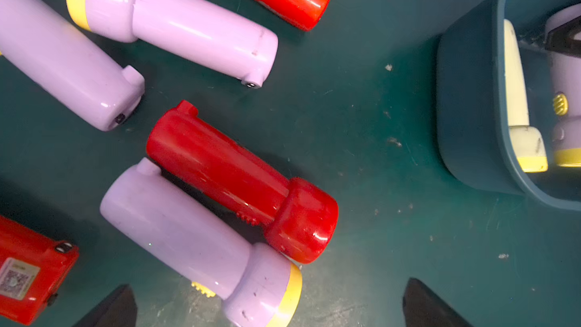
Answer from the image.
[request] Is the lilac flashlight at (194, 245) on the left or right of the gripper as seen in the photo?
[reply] Hmm, left.
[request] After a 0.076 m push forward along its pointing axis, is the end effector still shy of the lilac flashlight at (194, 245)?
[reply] no
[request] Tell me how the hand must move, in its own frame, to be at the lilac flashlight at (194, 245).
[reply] Move the gripper 0.040 m to the left, 0.033 m down and 0.043 m forward.
